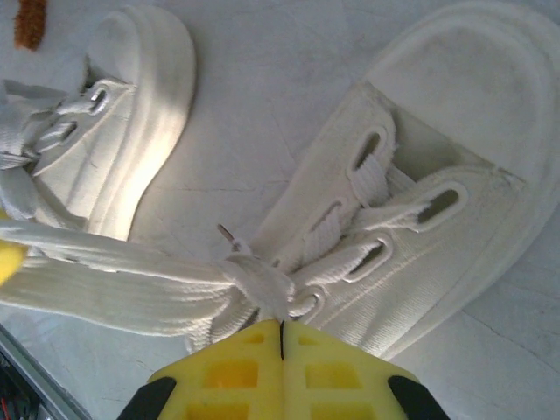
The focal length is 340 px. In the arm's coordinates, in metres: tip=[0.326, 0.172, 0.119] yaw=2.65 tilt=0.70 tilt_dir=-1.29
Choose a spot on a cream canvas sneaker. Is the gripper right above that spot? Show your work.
Cream canvas sneaker: at (82, 153)
Spot straight below the gripper: (341, 304)
Offset right in the image ~ -0.189 m
Offset up in the image ~ 0.080 m
Image right, in the arm's axes = (cos(yaw), sin(yaw)) = (cos(2.65), sin(2.65)) = (-0.882, 0.472)
Image up, in the arm's axes = (-sin(yaw), cos(yaw)) = (-0.472, -0.882)
Move = offset right * image right + offset up * image up = -0.189 * (-0.882, 0.472) + 0.080 * (-0.472, -0.882) = (0.129, -0.160) m
Goal = tip + move = (0.326, 0.172) + (0.129, -0.160) = (0.455, 0.012) m
Length of the move = sqrt(0.129**2 + (-0.160)**2) = 0.206 m
Lined up (within 0.02 m)? 0.206 >= 0.02, so no
